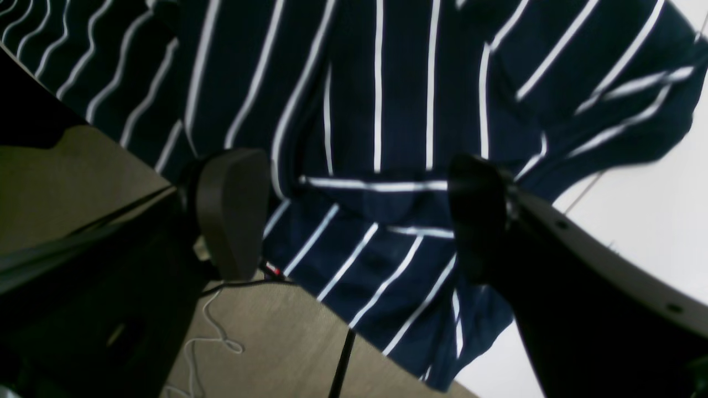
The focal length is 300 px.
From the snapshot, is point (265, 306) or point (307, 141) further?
point (265, 306)

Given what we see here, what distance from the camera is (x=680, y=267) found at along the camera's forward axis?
0.561 feet

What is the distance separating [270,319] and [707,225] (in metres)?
1.159

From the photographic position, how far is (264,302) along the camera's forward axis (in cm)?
110.8

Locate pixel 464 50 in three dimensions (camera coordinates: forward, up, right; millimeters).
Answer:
(145, 71, 53)

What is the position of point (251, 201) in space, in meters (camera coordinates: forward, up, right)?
(0.089, -0.001, -0.030)

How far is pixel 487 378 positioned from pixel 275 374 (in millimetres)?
1162

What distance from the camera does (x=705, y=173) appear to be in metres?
0.159

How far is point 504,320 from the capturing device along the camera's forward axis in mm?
179

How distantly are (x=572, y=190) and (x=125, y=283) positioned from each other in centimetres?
20.4

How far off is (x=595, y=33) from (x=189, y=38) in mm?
185

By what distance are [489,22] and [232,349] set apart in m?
1.329

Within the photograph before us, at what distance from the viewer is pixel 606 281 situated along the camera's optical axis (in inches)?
2.01

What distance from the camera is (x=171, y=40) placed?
0.177 m

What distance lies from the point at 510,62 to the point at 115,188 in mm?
1425

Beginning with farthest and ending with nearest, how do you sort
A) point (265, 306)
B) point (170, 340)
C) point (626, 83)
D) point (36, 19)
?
point (265, 306) → point (36, 19) → point (626, 83) → point (170, 340)

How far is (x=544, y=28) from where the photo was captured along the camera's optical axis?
142 mm

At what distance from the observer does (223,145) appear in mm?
145

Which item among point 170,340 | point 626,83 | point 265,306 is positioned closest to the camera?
point 170,340

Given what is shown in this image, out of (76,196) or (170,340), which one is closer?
(170,340)

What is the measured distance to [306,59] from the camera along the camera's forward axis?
0.140 meters

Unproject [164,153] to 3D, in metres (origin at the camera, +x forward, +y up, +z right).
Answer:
(0.183, 0.027, -0.115)

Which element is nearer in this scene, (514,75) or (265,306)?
(514,75)
